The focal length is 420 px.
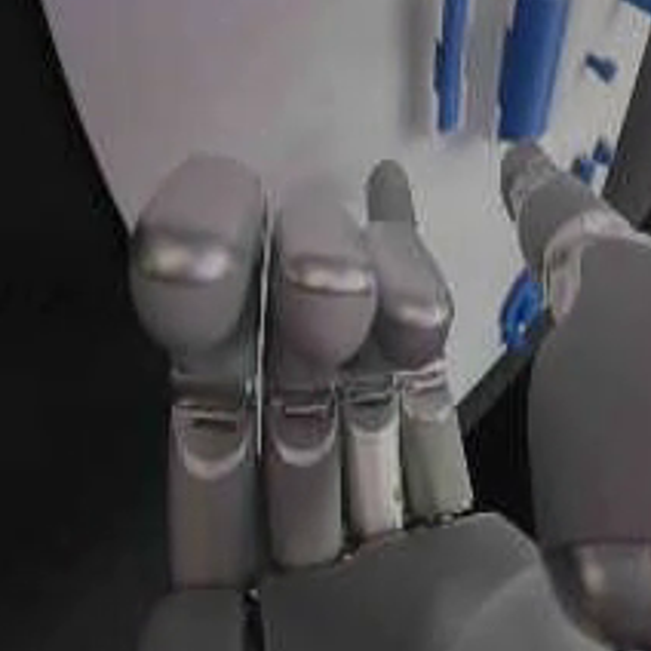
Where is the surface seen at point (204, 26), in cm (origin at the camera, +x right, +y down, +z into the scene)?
(-3.6, -6.1, 10.1)

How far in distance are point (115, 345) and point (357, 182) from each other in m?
0.103

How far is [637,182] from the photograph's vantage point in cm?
45.7

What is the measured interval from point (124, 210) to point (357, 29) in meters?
0.085

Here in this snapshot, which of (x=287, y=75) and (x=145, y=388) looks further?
(x=145, y=388)

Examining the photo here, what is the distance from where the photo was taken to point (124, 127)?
10.5cm

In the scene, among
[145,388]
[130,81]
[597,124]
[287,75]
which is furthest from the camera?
[597,124]

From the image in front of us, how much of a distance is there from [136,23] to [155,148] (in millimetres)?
29

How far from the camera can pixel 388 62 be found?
13.7cm

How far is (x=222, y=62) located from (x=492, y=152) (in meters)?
0.151

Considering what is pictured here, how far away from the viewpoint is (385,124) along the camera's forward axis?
0.502 feet

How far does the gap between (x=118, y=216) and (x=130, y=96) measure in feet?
0.101

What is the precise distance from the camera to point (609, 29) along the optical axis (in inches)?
7.62

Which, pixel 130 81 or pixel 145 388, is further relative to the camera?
pixel 145 388

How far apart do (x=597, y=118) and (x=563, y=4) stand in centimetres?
17.6

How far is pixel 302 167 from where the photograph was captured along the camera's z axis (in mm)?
144

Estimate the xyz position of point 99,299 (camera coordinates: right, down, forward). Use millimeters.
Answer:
(-75, -5, 131)

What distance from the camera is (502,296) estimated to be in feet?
1.044

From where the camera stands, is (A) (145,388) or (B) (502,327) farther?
(B) (502,327)

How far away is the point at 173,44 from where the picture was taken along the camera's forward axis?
99 millimetres

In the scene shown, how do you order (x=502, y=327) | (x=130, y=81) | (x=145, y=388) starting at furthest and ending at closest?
(x=502, y=327) > (x=145, y=388) > (x=130, y=81)

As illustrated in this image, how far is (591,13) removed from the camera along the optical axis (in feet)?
0.569

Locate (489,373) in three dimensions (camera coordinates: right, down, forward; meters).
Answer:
(0.173, 0.043, 0.418)
